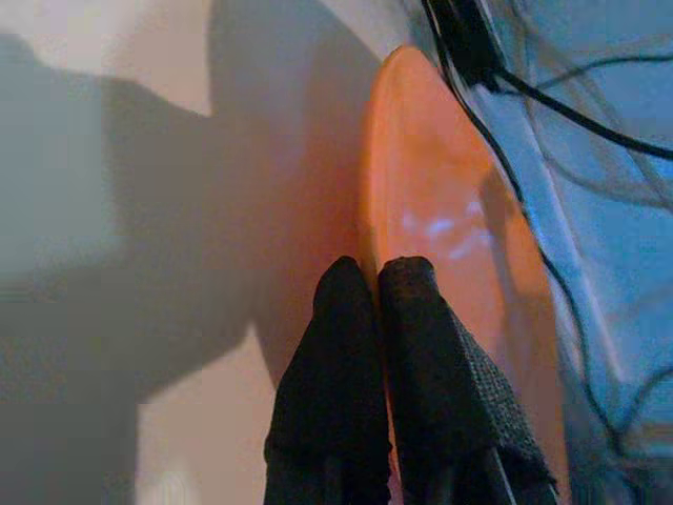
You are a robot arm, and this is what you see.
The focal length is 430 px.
the spot at [190, 116]/the spot at [314, 422] closer to camera: the spot at [314, 422]
the spot at [445, 346] depth estimate: 0.069m
larger camera distance the spot at [179, 61] or the spot at [272, 480]: the spot at [179, 61]
lens-to-spot at [429, 152] distance: 0.177m
the spot at [199, 389] depth from viewpoint: 0.093m
